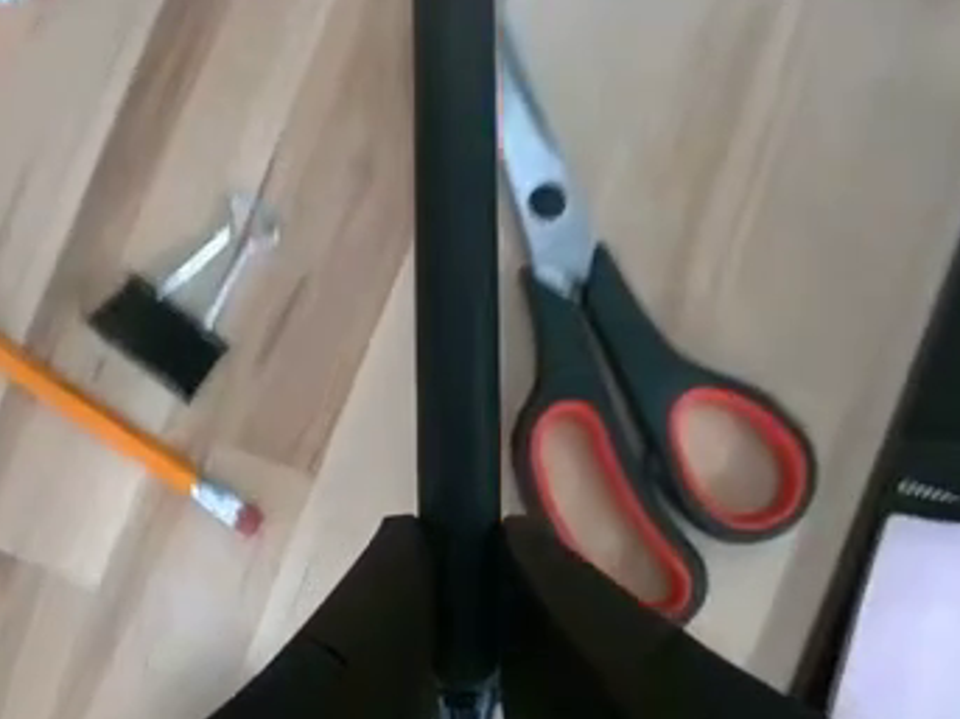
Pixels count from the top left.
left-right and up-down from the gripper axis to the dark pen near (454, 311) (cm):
left: 0, then up: 3
